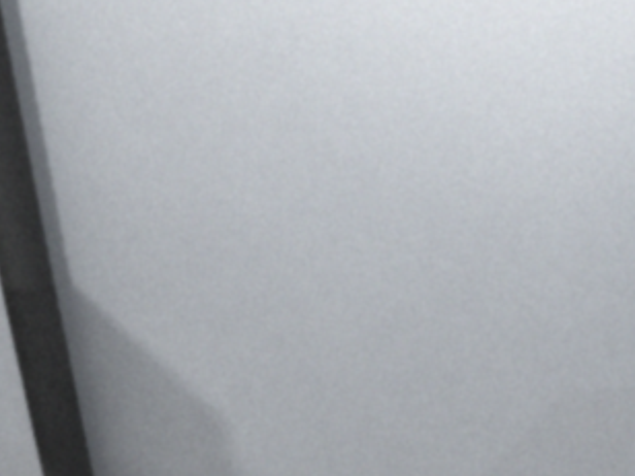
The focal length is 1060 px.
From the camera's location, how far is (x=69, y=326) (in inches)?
5.37

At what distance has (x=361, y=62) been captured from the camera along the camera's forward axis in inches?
4.31

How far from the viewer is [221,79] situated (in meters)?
0.115

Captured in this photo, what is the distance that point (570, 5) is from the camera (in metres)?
0.101

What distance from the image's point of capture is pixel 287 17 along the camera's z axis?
10.9 centimetres

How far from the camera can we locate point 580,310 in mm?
115

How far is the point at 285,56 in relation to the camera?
0.111 m

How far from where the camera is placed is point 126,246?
12.8 centimetres

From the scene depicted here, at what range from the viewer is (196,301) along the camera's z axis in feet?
0.423
